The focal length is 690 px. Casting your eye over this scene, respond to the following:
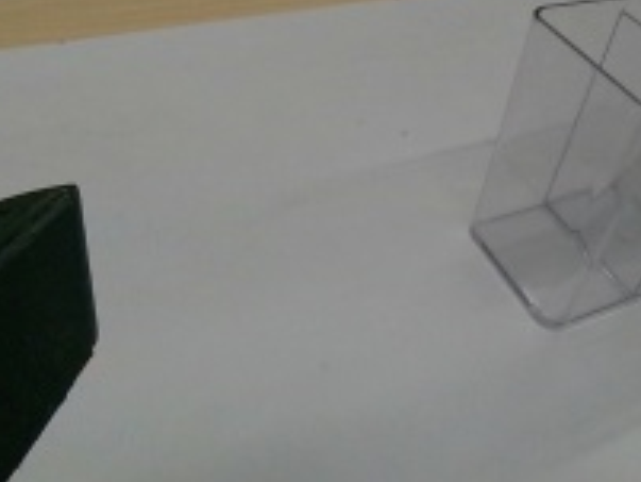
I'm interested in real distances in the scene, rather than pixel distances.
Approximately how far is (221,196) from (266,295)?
56 mm

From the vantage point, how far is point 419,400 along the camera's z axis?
23.6 cm

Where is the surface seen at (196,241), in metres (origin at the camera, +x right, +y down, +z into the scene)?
(-0.048, 0.000, 0.279)

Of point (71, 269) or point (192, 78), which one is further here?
point (192, 78)

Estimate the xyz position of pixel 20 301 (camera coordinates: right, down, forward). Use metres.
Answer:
(-0.032, 0.006, 0.078)

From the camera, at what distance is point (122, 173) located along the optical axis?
0.302 metres

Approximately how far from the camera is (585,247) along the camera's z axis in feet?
0.777

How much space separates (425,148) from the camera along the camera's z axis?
1.076ft

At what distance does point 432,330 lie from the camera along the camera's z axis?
0.841 ft

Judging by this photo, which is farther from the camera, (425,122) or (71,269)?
(425,122)

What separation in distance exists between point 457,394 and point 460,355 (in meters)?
0.016

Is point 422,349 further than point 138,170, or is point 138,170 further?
point 138,170

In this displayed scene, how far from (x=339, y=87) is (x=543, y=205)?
14.6cm

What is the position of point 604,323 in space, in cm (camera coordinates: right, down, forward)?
(11.0, 3.2, 26.1)

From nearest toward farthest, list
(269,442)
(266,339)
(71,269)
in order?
(71,269) < (269,442) < (266,339)

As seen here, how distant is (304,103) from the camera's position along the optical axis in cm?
34.4

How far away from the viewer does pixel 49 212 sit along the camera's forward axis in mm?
84

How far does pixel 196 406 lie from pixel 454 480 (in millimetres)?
86

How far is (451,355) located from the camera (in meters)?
0.249

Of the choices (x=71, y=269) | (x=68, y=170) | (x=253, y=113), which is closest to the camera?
(x=71, y=269)

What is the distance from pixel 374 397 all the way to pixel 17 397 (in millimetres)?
170

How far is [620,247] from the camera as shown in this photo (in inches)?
9.23

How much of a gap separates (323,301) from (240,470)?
0.231ft
